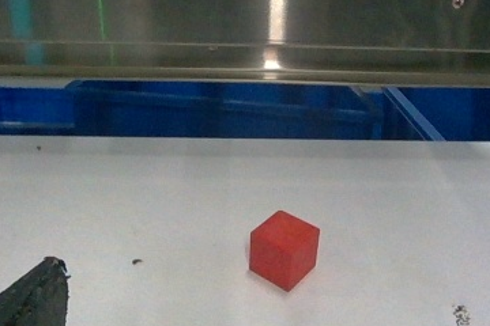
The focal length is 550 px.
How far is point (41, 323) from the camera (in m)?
0.088
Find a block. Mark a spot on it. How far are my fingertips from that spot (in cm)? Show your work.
Where the fingertips would meet: pixel (291, 281), depth ≈ 10.1 cm
Block: pixel (283, 249), depth ≈ 35.9 cm
Forward = object depth − fingertip depth = 35.9 − 10.1 = 25.8 cm
Right of the fingertips ≈ 1.8 cm
Down from the fingertips ≈ 3.7 cm
Straight-line distance = √(forward² + right² + down²) = √(25.8² + 1.8² + 3.7²) = 26.1 cm
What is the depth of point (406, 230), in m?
0.429
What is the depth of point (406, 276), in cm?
38.3
